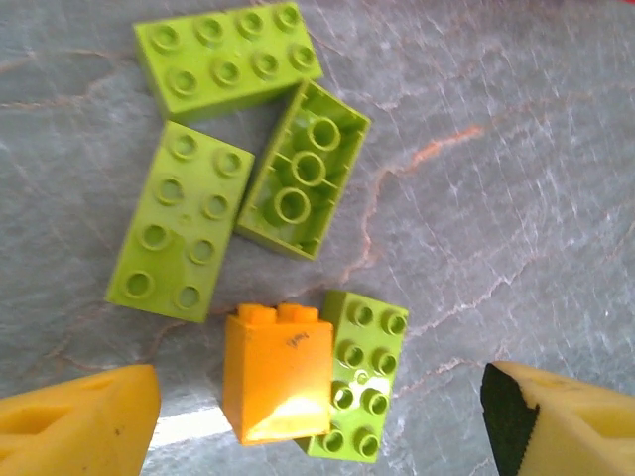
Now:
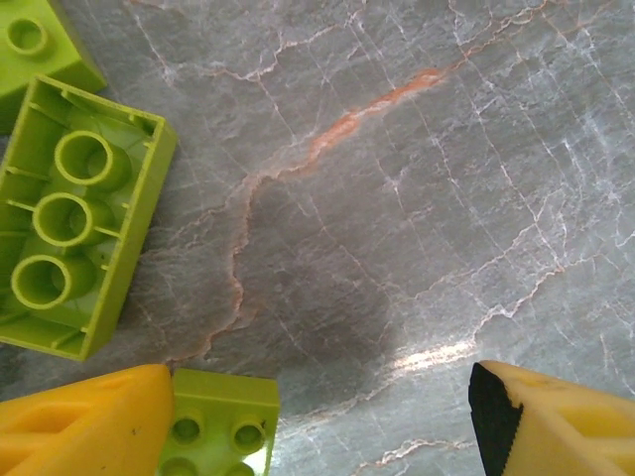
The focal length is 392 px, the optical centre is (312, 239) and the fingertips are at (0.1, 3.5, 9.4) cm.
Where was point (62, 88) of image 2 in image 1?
[319, 89]
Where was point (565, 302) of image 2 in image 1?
[535, 279]
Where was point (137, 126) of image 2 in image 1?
[350, 122]
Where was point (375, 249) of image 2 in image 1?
[443, 228]
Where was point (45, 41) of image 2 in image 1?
[314, 60]
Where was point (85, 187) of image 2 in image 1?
[323, 152]
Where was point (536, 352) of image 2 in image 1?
[521, 308]
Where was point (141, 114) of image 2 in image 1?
[359, 115]
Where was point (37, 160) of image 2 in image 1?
[297, 129]
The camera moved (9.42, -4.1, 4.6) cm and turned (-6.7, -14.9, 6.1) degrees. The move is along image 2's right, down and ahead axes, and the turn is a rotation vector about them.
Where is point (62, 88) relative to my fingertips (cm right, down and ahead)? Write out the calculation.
In image 1: (319, 89)
Lens distortion: small
With the camera's turn undone = (319, 89) rotated by (6.7, 14.9, -6.1) degrees = (407, 21)
Disparity in x = 407 − 62 = 345 px
Pixels from centre = 407 − 312 = 95 px
Depth = (focal length × move right − pixels from centre × move ahead) ÷ disparity = (392 × 9.42 − 95 × 4.6) ÷ 345 = (3692.64 − 437) ÷ 345 = 3255.64 ÷ 345 = 9.4 cm
Right of the camera = (x − centre x) × depth ÷ focal length = (62 − 312) × 9.4 ÷ 392 = -6.0 cm
Down from the camera = (y − centre y) × depth ÷ focal length = (88 − 239) × 9.4 ÷ 392 = -3.6 cm
Offset = (right, down, depth) − fingertips = (-6.0, -3.6, 9.4) − (0.1, 3.5, 9.4) = (-6.1, -7.1, 0.0) cm
Would the fingertips close on that exact spot? no
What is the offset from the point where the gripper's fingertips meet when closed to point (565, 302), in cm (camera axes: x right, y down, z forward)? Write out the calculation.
In image 1: (535, 279)
Lens distortion: small
With the camera's turn undone = (535, 279) rotated by (6.7, 14.9, -6.1) degrees = (698, 201)
Disparity in x = 698 − 565 = 133 px
Pixels from centre = 698 − 312 = 386 px
Depth = (focal length × move right − pixels from centre × move ahead) ÷ disparity = (392 × 9.42 − 386 × 4.6) ÷ 133 = (3692.64 − 1775.6) ÷ 133 = 1917.04 ÷ 133 = 14.4 cm
Right of the camera = (x − centre x) × depth ÷ focal length = (565 − 312) × 14.4 ÷ 392 = 9.3 cm
Down from the camera = (y − centre y) × depth ÷ focal length = (302 − 239) × 14.4 ÷ 392 = 2.3 cm
Offset = (right, down, depth) − fingertips = (9.3, 2.3, 14.4) − (0.1, 3.5, 9.4) = (9.2, -1.2, 5.0) cm
Would the fingertips close on that exact spot? no
